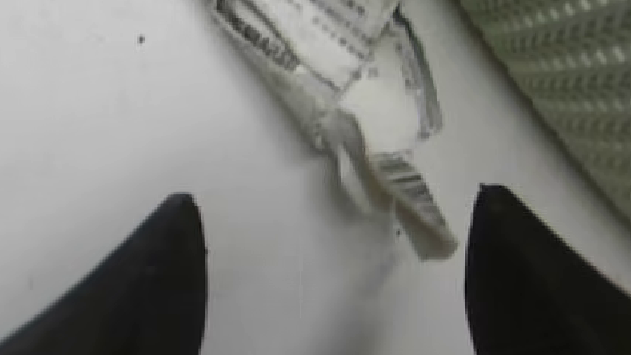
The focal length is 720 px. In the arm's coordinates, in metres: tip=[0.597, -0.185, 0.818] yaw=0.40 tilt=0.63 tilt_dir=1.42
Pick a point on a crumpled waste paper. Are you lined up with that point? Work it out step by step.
Crumpled waste paper: at (309, 8)
Spot straight below the gripper: (273, 230)
Offset right in the picture ≈ 0.003 m
Offset up in the picture ≈ 0.045 m
Picture right, in the arm's axes = (cos(yaw), sin(yaw)) = (cos(0.40), sin(0.40)) = (0.921, 0.389)
Picture up, in the arm's axes = (-sin(yaw), cos(yaw)) = (-0.389, 0.921)
Move = offset right · picture right + offset up · picture up = 0.003 · (0.921, 0.389) + 0.045 · (-0.389, 0.921) = (-0.015, 0.043) m
Target = tip + move = (0.597, -0.185) + (-0.015, 0.043) = (0.582, -0.142) m
Distance to move = √((-0.015)² + 0.043²) = 0.046 m
Lined up (within 0.02 m)? 0.046 ≥ 0.02, so no
